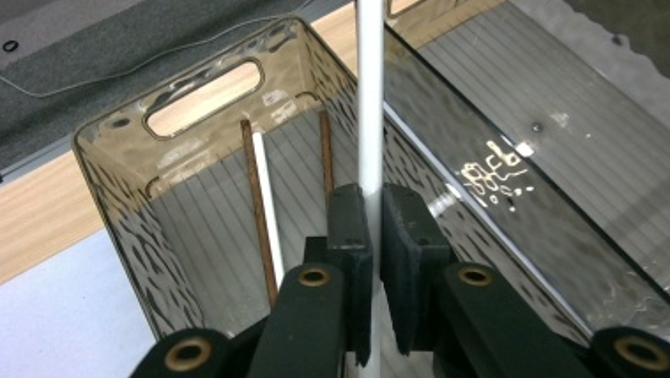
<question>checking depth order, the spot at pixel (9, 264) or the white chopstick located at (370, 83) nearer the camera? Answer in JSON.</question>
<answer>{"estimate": "white chopstick located at (370, 83)"}</answer>
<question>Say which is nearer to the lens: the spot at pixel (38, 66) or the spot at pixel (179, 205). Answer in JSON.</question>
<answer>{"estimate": "spot at pixel (179, 205)"}</answer>
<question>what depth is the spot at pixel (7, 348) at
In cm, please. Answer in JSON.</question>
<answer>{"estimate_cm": 24.6}</answer>
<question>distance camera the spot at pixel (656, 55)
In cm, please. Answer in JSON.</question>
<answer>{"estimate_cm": 25.7}</answer>
